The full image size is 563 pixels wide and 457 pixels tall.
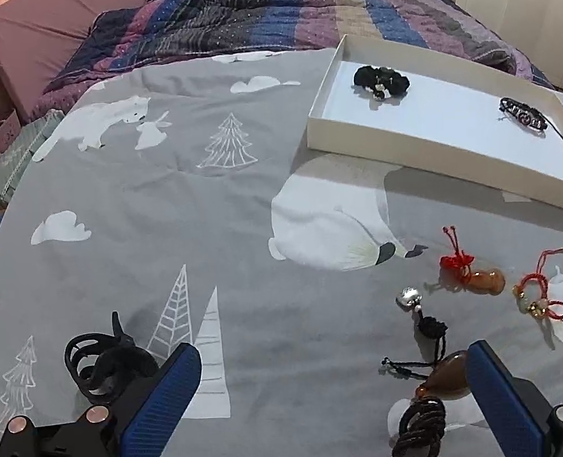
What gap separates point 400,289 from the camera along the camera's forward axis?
7.81 inches

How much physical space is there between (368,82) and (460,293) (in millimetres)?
258

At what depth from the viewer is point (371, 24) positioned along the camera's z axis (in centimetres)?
113.6

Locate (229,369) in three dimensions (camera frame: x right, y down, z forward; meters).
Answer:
(-0.032, 0.079, 0.174)

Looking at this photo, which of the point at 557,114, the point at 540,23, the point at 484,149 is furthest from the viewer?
the point at 540,23

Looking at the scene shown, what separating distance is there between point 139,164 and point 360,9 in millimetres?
1511

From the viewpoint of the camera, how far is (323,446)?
14.4 cm

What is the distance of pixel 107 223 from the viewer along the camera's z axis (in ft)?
0.807

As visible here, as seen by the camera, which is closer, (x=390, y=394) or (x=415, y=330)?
(x=390, y=394)

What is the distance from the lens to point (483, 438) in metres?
0.133

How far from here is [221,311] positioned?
197mm

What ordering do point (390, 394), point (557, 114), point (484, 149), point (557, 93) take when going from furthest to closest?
point (557, 93)
point (557, 114)
point (484, 149)
point (390, 394)

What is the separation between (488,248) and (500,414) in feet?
0.582

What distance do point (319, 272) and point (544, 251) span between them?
189 mm

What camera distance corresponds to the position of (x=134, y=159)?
29.5 cm

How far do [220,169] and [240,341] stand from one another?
15.0cm

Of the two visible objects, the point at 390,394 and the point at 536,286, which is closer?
the point at 390,394

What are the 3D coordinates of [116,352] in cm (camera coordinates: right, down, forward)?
(-8.9, 6.2, 14.9)

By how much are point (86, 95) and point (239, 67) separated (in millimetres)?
242

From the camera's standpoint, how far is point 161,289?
0.207 metres

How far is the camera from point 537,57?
1.855 m

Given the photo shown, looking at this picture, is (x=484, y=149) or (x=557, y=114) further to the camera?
(x=557, y=114)

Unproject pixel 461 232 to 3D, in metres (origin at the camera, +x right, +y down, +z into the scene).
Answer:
(0.136, 0.001, 0.224)
